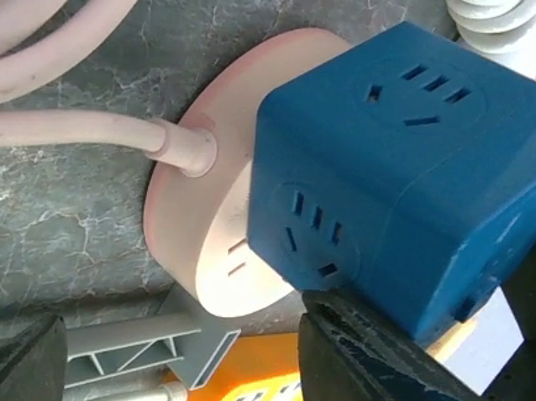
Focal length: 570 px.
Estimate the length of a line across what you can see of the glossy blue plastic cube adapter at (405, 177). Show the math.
Physical span ≈ 6.7 cm
Edges: (353, 290), (466, 50)
Apparent span = √((466 - 353)² + (290 - 50)²) = 265 px
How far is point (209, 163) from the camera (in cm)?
15.8
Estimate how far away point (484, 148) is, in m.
0.12
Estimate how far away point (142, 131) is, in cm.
13.5
